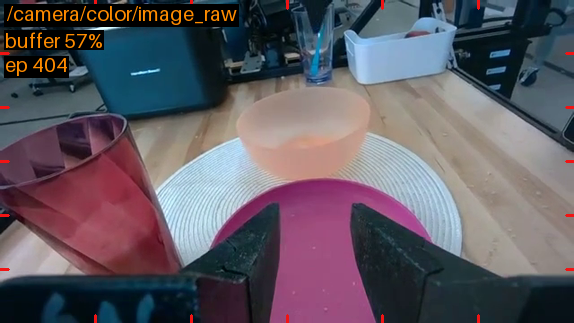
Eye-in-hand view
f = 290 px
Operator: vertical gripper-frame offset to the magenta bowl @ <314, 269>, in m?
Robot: down 0.126
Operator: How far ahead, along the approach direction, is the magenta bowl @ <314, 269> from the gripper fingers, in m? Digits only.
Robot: 0.122
